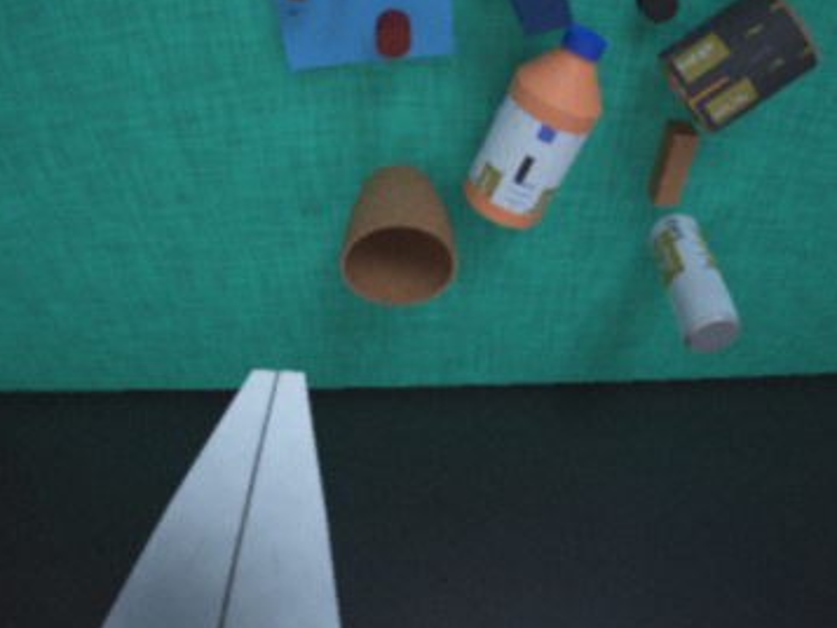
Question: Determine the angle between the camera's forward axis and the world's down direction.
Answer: 49°

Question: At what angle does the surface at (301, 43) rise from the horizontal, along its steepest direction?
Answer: 0°

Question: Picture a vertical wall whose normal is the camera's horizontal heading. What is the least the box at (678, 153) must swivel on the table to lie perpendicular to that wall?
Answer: 2°

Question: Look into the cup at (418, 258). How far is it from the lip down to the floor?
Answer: 9.0 cm

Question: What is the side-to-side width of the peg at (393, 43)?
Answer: 2.5 cm

